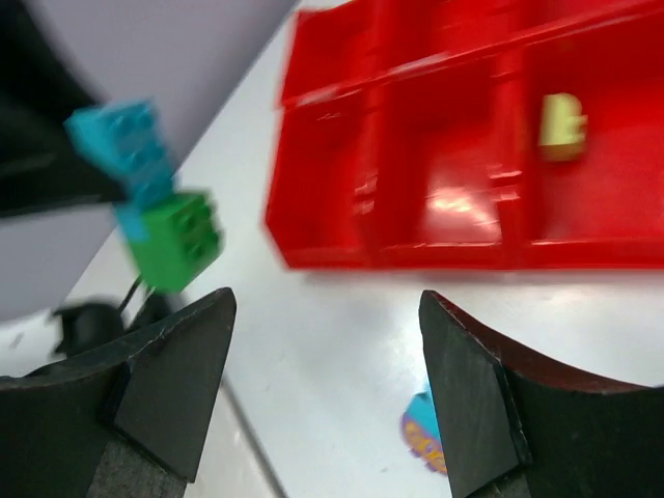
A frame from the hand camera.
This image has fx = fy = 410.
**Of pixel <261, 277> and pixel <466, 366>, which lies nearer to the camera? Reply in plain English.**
In this photo, of pixel <261, 277> and pixel <466, 366>, the one closer to the camera is pixel <466, 366>.

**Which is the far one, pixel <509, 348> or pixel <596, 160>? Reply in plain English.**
When pixel <509, 348> and pixel <596, 160> are compared by camera distance, the farther is pixel <596, 160>.

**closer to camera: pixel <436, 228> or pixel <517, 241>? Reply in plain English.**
Weighing pixel <436, 228> against pixel <517, 241> for camera distance, the nearer is pixel <517, 241>.

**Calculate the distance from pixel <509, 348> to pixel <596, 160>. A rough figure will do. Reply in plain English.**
As the crow flies, pixel <509, 348> to pixel <596, 160> is 315 millimetres.

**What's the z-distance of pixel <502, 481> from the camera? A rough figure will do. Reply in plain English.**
By my estimate, pixel <502, 481> is 76 millimetres from the camera.

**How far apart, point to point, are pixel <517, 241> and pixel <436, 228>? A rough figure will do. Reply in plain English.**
The real-world distance between pixel <517, 241> and pixel <436, 228> is approximately 101 millimetres.

